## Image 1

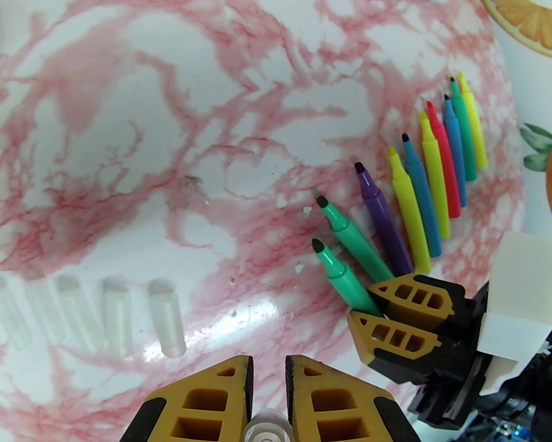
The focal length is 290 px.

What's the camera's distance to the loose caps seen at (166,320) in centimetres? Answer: 15.5 centimeters
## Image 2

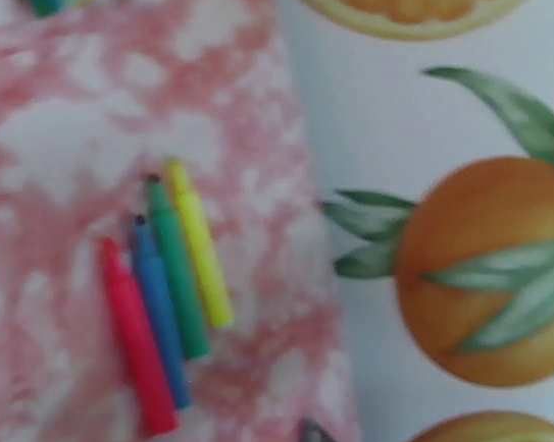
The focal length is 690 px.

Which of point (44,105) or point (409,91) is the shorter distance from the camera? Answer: point (44,105)
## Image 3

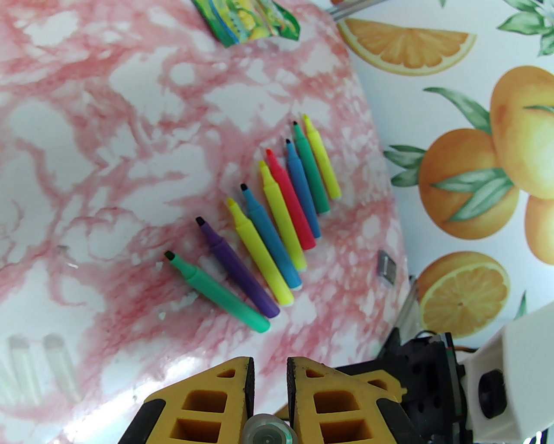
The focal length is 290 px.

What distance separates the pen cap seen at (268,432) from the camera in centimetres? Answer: 5.6 centimeters
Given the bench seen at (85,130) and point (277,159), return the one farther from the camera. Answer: point (277,159)
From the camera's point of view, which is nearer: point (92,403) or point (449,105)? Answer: point (92,403)
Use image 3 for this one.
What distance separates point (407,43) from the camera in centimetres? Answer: 52.5 centimeters
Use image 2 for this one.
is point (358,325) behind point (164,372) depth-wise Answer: yes
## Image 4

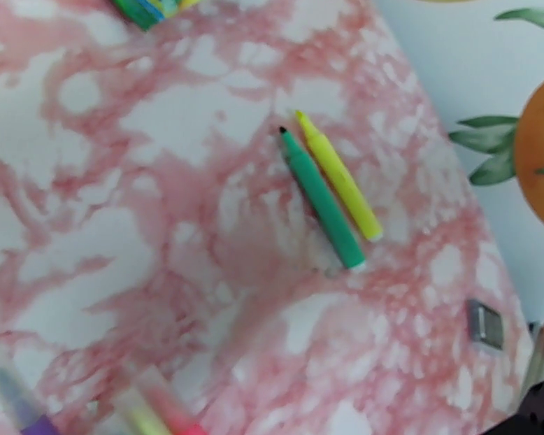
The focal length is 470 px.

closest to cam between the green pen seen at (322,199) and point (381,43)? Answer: the green pen seen at (322,199)
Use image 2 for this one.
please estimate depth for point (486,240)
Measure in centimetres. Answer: 75.2 centimeters
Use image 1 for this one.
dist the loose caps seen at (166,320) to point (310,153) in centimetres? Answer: 13.3 centimeters
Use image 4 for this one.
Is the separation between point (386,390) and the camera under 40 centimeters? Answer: yes
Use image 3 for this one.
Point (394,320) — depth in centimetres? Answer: 55.1 centimeters
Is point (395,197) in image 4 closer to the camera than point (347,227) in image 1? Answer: no
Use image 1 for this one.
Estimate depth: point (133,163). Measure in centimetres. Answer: 13.7 centimeters
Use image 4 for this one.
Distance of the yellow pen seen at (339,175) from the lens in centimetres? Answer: 36.9 centimeters
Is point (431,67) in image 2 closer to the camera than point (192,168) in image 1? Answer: no
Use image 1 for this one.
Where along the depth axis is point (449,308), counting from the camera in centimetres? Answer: 14.3 centimeters
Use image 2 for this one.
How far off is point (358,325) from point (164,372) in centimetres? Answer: 47.0 centimeters
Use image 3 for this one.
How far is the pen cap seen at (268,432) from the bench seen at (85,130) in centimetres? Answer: 20.3 centimeters
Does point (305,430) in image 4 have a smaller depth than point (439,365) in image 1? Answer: no
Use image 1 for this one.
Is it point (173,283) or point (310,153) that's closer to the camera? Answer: point (173,283)
